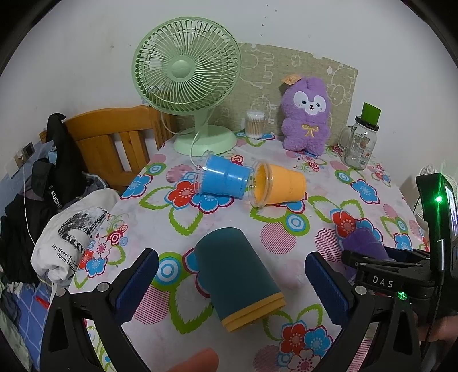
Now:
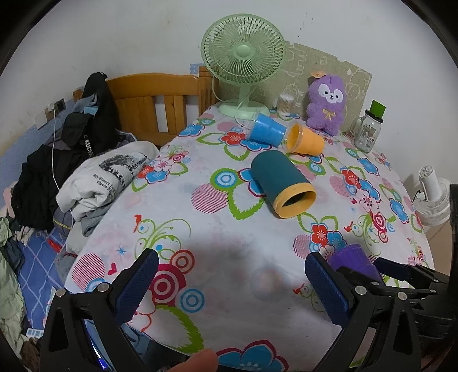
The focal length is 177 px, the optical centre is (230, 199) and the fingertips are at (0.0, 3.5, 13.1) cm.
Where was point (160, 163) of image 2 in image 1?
[98, 246]
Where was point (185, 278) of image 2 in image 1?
out of view
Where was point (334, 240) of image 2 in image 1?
[314, 341]
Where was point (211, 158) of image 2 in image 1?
[151, 236]
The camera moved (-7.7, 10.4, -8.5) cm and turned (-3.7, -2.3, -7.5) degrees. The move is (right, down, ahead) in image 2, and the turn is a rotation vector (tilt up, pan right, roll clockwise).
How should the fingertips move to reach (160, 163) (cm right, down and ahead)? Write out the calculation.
Same point in image 1: (98, 246)
Lens distortion: too large to triangulate
Depth: about 31.8 cm
Right of the camera: about -13.6 cm
Down from the camera: about -7.1 cm
From the fingertips = (right, down, depth) - fingertips = (-13.6, -7.1, 31.8) - (0.0, 3.5, 13.1) = (-13.6, -10.6, 18.7) cm
Is that point where the fingertips would close? no
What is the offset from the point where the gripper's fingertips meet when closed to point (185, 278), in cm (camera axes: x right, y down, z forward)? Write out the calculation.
Same point in image 1: out of view, so can't triangulate
Depth: about 18.2 cm
Right of the camera: about -5.2 cm
Down from the camera: about 8.9 cm
From the fingertips = (right, down, depth) - fingertips = (-5.2, 8.9, 18.2) - (0.0, 3.5, 13.1) = (-5.2, 5.4, 5.1) cm
Is that point where the fingertips would close? no
